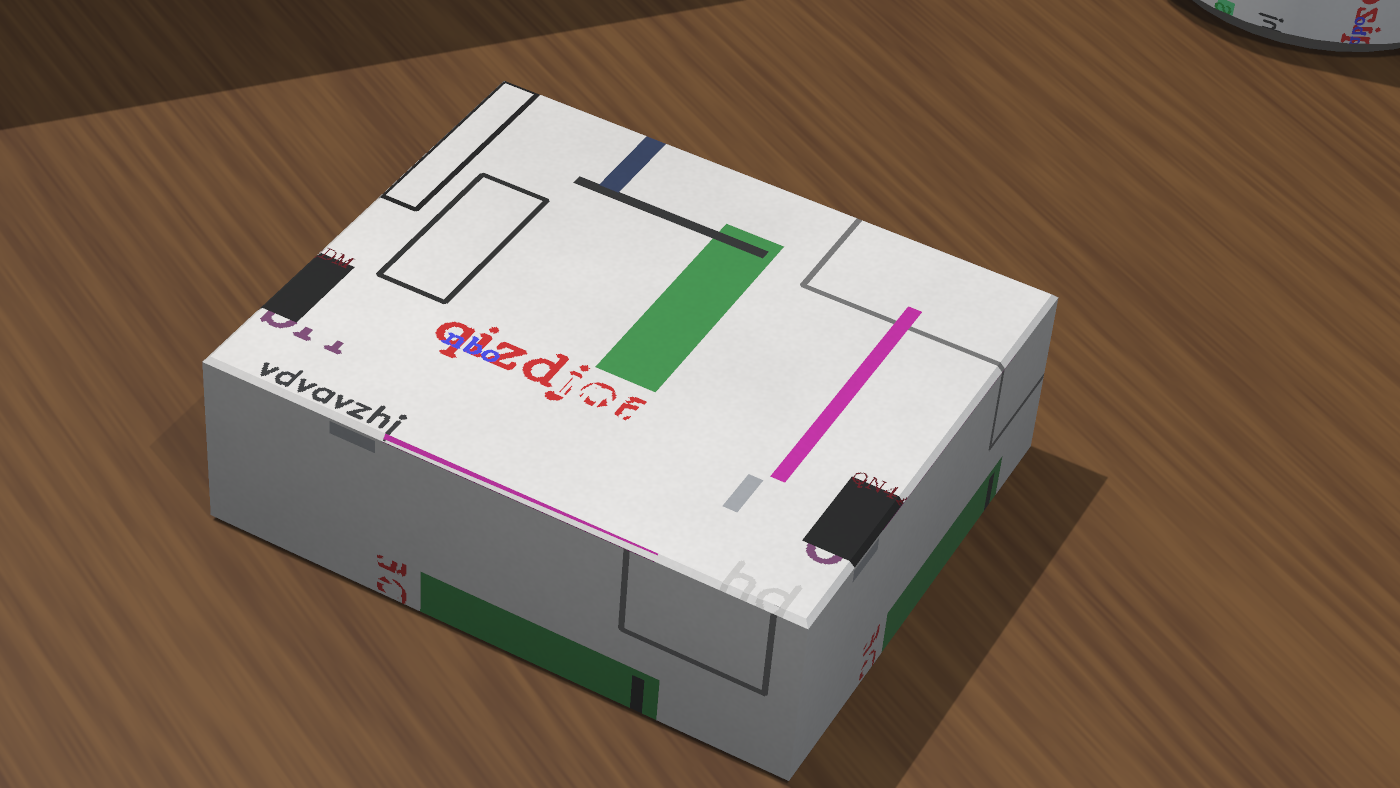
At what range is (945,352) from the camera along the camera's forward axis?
43.1 cm

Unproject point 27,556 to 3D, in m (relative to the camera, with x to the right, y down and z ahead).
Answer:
(-0.094, 0.023, 0.432)

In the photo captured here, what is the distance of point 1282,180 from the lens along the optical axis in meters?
0.516

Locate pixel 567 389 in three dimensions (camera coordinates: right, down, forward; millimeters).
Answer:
(-18, -1, 420)

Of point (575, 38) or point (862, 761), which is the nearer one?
point (862, 761)

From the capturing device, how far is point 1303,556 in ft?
1.473

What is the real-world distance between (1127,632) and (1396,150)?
13.0 cm

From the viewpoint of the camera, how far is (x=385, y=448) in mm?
411

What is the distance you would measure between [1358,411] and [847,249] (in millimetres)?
87

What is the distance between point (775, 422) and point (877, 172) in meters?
0.103

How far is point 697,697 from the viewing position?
40.9 centimetres

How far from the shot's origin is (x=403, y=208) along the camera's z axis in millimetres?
447

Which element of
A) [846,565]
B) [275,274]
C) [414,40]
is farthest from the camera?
[414,40]

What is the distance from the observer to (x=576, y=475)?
407 millimetres

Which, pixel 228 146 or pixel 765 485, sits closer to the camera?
pixel 765 485

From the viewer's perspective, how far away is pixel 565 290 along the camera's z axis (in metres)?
0.435
